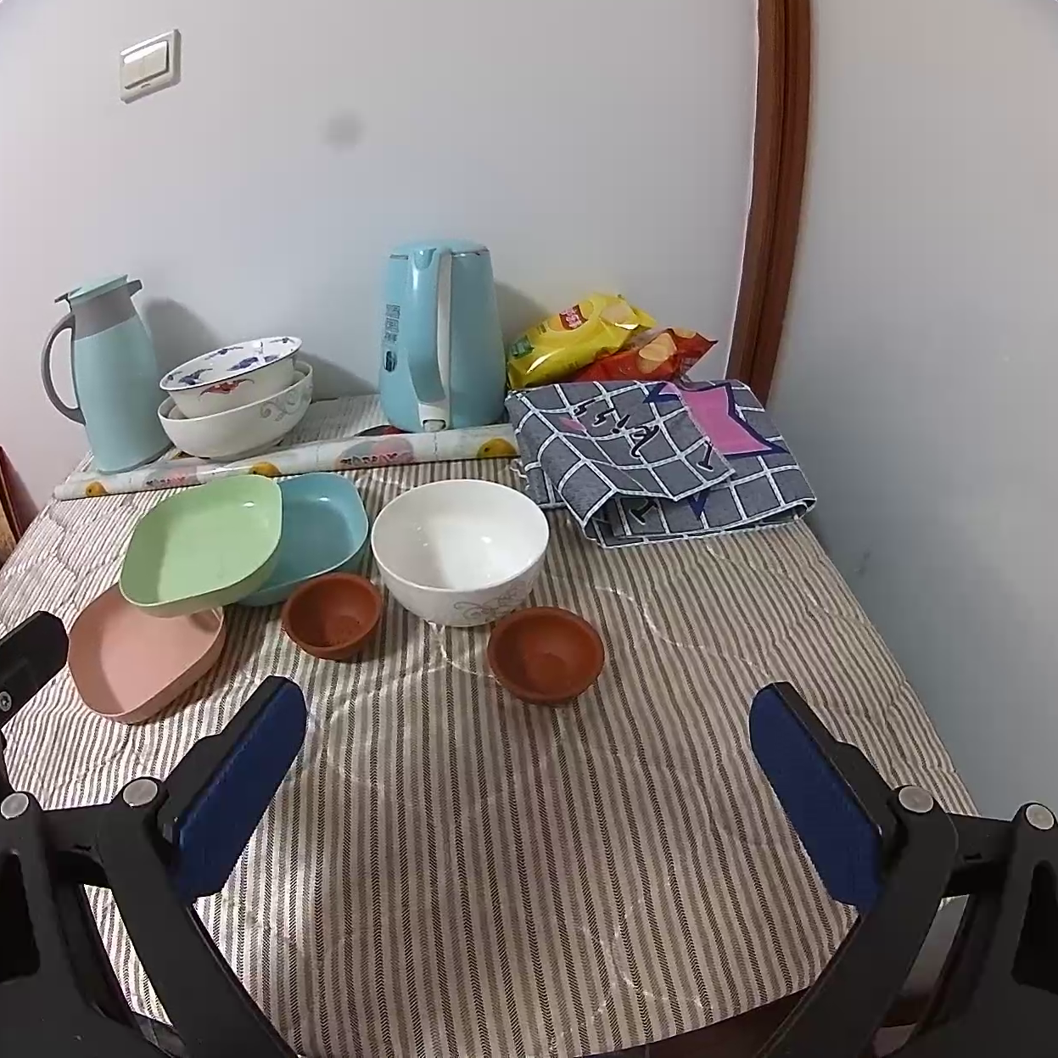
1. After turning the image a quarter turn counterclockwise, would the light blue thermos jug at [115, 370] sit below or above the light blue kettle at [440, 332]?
below
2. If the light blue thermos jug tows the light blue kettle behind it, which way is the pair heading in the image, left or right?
left
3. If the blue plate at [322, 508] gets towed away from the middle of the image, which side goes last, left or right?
right
